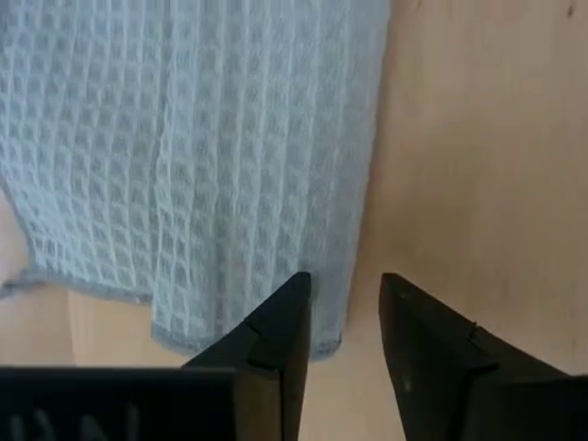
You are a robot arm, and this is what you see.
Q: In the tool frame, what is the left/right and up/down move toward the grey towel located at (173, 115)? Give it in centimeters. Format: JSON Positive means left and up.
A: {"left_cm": 5.6, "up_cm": 4.4}
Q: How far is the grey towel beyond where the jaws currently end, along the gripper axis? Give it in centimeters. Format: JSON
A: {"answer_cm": 3.8}
